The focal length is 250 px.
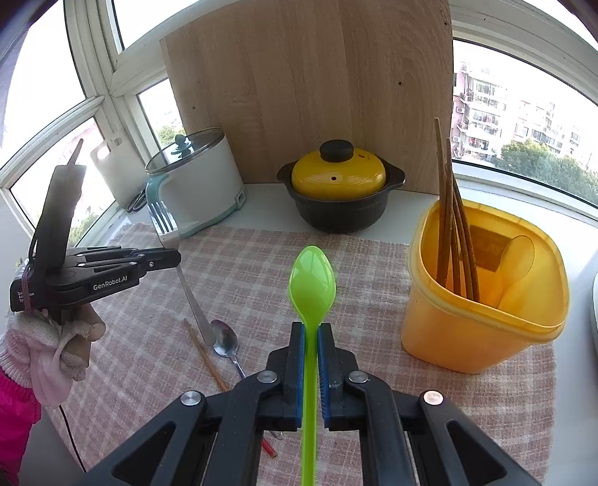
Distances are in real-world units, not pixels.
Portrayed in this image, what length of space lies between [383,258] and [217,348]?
255mm

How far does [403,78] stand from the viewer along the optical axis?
11.88 inches

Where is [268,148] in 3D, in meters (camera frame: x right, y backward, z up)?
(-0.063, -0.473, 0.195)

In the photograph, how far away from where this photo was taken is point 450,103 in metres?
0.297

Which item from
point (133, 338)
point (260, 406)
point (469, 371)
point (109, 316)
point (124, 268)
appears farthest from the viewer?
point (109, 316)

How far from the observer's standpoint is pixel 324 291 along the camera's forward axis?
0.409 feet

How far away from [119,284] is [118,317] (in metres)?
0.278

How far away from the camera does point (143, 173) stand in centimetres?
67.5

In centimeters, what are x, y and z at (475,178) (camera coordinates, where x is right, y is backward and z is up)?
(38.3, -42.4, 15.2)

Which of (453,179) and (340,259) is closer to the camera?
(453,179)

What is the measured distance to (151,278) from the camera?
1.283 feet

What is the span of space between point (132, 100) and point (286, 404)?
849 mm

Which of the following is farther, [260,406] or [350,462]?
[350,462]

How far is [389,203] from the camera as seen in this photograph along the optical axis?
417mm

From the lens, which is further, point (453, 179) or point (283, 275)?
point (283, 275)

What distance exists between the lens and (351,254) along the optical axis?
13.58 inches

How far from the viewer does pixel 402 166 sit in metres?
0.409

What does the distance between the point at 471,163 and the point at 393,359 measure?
47.6 cm

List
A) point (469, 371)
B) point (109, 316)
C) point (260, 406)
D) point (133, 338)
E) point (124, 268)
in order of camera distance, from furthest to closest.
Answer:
point (109, 316), point (133, 338), point (469, 371), point (124, 268), point (260, 406)

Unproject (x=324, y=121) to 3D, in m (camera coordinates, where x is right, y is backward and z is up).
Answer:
(0.045, -0.401, 0.221)

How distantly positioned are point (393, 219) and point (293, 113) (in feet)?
0.856

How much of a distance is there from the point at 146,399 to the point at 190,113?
1.812 ft

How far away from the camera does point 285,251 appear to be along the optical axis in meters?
0.373
